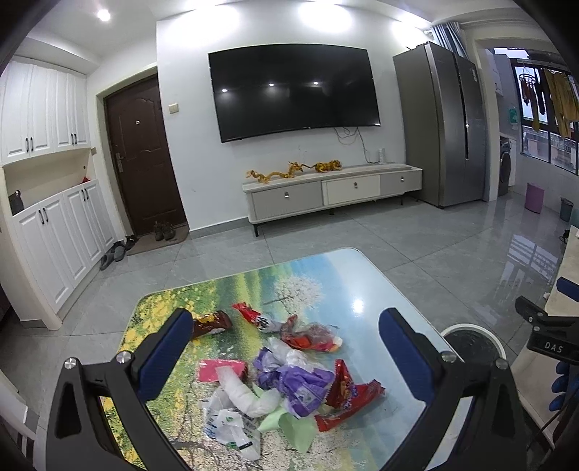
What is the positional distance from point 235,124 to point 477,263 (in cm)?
212.7

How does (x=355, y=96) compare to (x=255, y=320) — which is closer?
(x=255, y=320)

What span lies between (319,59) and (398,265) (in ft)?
6.238

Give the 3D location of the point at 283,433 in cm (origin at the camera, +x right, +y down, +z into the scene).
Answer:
(-0.4, 23.0, 19.8)

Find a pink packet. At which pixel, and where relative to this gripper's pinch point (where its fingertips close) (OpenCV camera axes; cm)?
(210,371), offset (-10.8, 14.5, 13.4)

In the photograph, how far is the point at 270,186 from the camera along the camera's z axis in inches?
68.36

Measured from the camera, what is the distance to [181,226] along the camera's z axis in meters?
2.442

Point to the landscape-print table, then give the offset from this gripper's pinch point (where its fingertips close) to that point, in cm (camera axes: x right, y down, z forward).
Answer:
[347,286], offset (12.4, 5.1, 30.2)

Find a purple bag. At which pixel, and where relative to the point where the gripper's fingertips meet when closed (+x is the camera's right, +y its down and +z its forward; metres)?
(300, 384), offset (0.015, 0.106, 0.061)

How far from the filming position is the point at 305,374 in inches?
7.76

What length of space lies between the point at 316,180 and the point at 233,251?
2.948 feet

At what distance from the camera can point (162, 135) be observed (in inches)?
81.75

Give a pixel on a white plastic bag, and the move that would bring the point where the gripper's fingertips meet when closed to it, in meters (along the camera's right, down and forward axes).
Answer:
(232,431), offset (-0.065, 0.191, 0.060)

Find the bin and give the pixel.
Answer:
(474,344)

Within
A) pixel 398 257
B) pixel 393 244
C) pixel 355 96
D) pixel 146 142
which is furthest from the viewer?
pixel 146 142

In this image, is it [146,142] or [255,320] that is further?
[146,142]

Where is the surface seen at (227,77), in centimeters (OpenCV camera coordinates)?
(-50.2, -141.2, 145.1)

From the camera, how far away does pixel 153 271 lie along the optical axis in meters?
1.592

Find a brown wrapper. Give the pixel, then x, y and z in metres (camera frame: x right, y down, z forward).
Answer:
(212,322), at (-0.129, 0.137, 0.355)

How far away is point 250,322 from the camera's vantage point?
1.229 feet

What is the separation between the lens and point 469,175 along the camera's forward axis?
1.786 metres

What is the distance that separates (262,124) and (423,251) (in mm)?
1625

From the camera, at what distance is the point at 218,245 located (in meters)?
1.863
